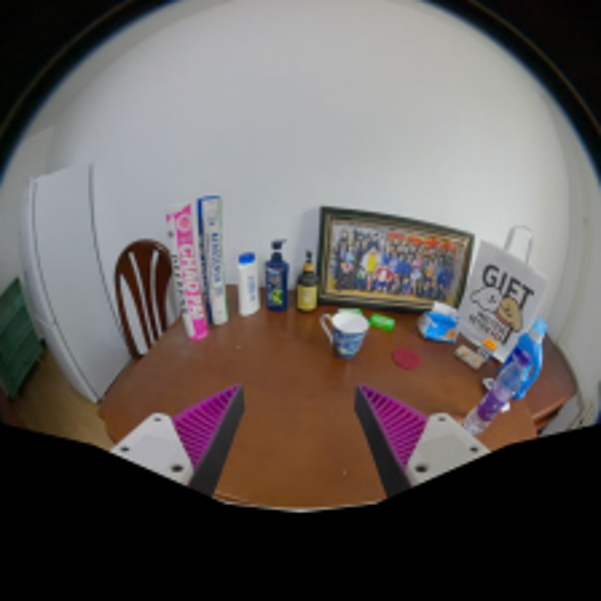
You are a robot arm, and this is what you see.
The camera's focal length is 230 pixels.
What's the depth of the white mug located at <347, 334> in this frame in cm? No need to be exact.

~54 cm

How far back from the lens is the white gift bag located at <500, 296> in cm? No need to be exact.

~55 cm

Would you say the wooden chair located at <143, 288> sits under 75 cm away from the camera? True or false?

false

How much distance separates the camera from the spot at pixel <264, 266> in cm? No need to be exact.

~91 cm

